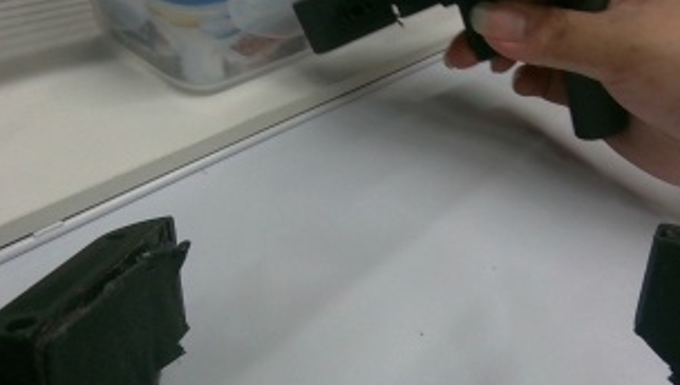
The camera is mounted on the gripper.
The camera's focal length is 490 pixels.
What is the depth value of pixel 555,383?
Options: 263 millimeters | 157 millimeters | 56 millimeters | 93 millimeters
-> 157 millimeters
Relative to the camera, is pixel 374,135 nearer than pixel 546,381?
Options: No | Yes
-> No
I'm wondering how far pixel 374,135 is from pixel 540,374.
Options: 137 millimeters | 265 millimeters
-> 137 millimeters
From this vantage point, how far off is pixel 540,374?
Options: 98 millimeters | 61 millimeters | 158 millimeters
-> 158 millimeters
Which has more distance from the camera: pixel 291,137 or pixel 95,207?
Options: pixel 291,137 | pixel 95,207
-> pixel 291,137
